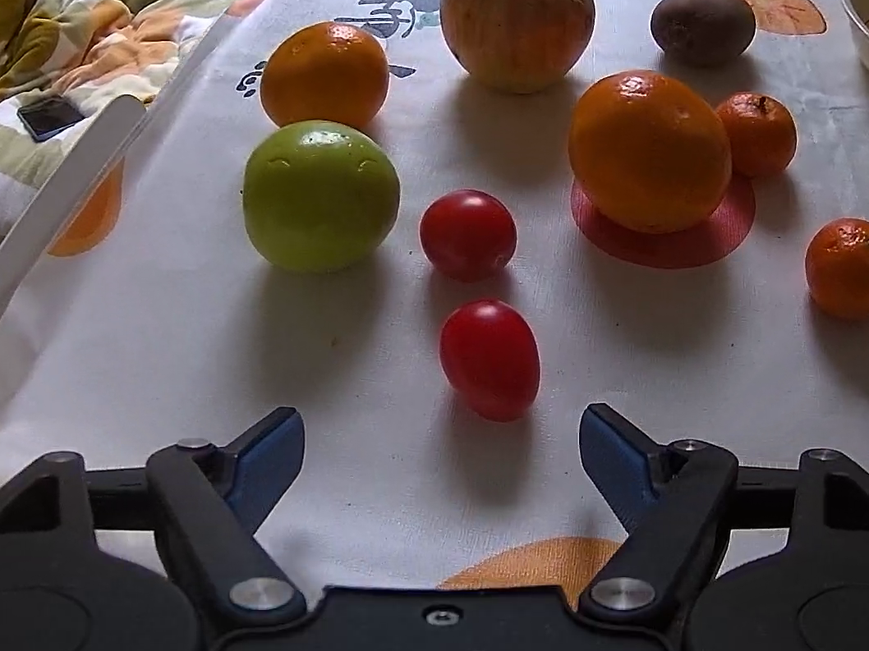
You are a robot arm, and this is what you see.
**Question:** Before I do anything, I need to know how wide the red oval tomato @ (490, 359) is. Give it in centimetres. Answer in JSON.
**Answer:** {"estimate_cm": 2.8}

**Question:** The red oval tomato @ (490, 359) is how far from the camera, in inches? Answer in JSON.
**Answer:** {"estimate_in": 6.7}

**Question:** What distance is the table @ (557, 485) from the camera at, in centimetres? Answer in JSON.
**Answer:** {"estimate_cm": 16.9}

